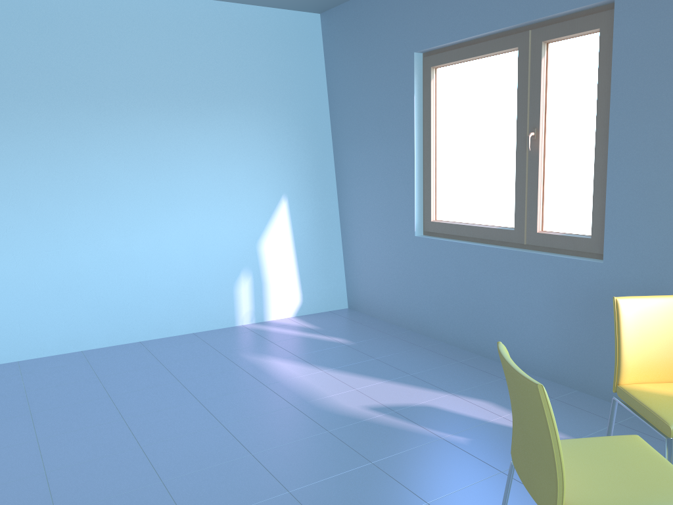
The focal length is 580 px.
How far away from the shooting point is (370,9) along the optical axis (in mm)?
4353

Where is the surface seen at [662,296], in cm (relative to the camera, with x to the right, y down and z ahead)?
(128, 17, 229)

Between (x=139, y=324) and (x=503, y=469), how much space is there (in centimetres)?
283

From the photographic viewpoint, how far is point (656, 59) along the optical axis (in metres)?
2.61

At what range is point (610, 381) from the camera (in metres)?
2.96

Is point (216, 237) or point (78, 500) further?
point (216, 237)

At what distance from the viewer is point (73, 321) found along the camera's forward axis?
400 cm

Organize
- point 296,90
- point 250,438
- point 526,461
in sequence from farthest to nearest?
point 296,90, point 250,438, point 526,461

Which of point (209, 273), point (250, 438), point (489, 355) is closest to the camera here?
point (250, 438)

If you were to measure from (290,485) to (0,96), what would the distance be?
3.09 m

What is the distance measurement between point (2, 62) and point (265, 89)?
1.83 m

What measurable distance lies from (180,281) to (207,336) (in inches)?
17.9

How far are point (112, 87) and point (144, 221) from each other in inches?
37.8

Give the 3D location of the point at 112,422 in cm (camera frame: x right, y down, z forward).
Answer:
(-111, 84, 289)

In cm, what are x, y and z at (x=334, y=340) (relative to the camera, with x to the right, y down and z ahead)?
(-1, 62, 414)

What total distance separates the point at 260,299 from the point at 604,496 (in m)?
3.41

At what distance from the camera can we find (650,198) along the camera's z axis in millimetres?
2694

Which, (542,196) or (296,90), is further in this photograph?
(296,90)

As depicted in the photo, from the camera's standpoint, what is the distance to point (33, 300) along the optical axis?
12.7 feet

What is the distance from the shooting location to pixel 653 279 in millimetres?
2719

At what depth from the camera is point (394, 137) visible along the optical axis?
426cm

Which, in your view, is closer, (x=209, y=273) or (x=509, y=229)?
(x=509, y=229)

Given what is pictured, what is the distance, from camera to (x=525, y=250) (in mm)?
3404
